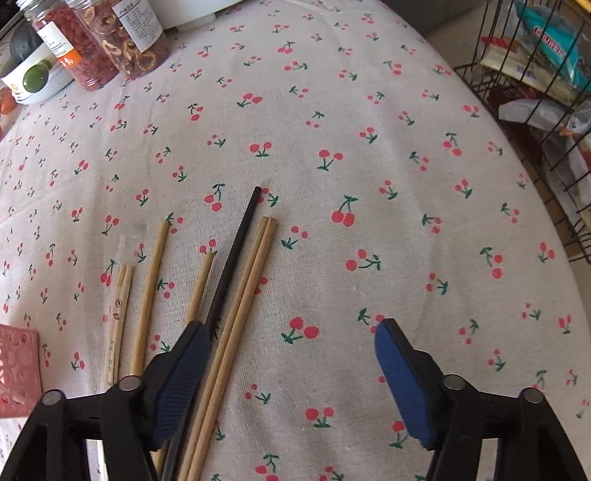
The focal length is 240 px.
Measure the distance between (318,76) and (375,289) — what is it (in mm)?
153

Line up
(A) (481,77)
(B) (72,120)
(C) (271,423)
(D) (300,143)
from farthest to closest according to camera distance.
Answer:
(A) (481,77)
(B) (72,120)
(D) (300,143)
(C) (271,423)

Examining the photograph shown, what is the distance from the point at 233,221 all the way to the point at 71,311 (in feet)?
0.44

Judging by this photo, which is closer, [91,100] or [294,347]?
[294,347]

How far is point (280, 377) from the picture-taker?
0.13m

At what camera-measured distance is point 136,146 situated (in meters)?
0.19

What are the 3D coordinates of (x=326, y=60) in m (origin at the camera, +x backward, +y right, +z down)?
(-0.193, 0.024, -0.138)

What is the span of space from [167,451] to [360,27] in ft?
1.13

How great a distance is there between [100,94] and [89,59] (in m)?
0.04

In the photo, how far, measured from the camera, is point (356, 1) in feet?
0.72

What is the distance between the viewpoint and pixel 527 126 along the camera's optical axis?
25.1 centimetres

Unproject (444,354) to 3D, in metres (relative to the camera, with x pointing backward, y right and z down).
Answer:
(-0.123, 0.074, 0.056)

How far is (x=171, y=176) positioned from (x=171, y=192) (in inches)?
0.48

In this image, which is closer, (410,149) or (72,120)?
(410,149)

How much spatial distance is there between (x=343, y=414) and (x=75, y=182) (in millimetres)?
252

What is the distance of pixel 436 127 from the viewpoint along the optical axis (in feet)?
0.54

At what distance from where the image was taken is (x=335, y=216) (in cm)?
15.4

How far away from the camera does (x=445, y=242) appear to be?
0.465 feet

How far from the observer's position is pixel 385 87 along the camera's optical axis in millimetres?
180

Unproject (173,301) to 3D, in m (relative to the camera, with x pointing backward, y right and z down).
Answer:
(-0.149, -0.067, 0.034)

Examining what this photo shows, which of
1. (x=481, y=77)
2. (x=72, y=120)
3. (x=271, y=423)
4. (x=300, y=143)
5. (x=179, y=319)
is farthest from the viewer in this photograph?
(x=481, y=77)

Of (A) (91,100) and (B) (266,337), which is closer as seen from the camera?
(B) (266,337)

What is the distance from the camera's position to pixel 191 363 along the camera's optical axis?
0.318ft
